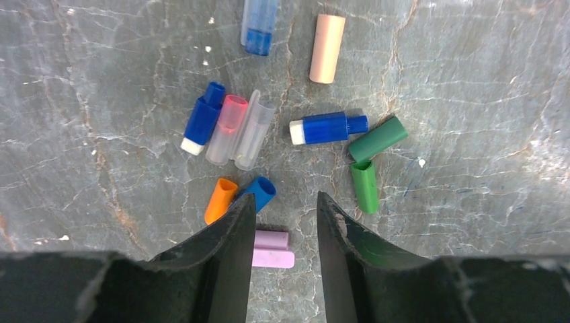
Give the straight-line distance between the blue cap at (262, 188) and the tool tip. In meters, please. No need to be exact.
=> 0.03 meters
What's the spacing between the jaw tips and the orange cap at (226, 188) in meters? No need to be exact.
=> 0.05 meters
